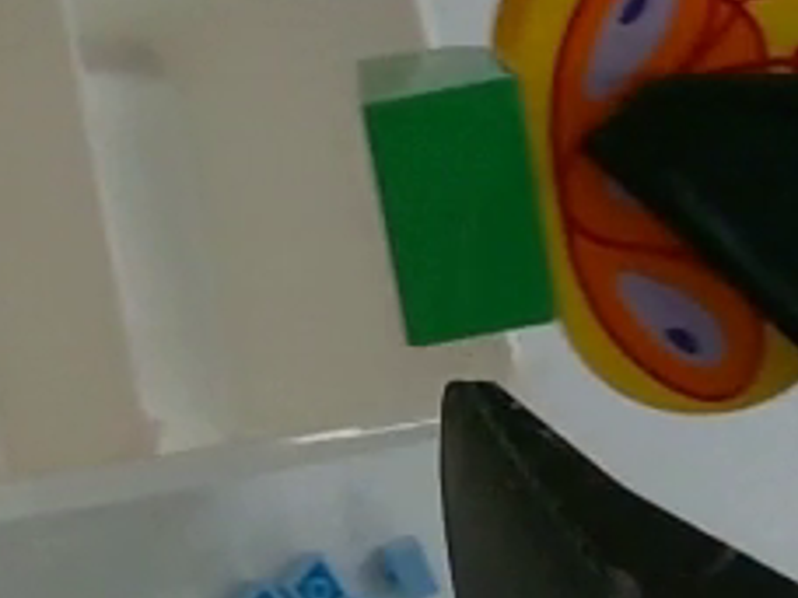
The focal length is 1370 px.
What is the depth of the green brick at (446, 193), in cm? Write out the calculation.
Actual size ≈ 1.8 cm
Opposite edges: (382, 205), (530, 178)
Apparent size = √((530 - 382)² + (205 - 178)²) = 150 px
Distance = focal length × actual size / apparent size = 1370 × 1.8 / 150 = 16.4 cm
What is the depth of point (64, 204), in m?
0.30
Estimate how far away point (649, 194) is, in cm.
16.1
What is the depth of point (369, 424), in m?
0.28
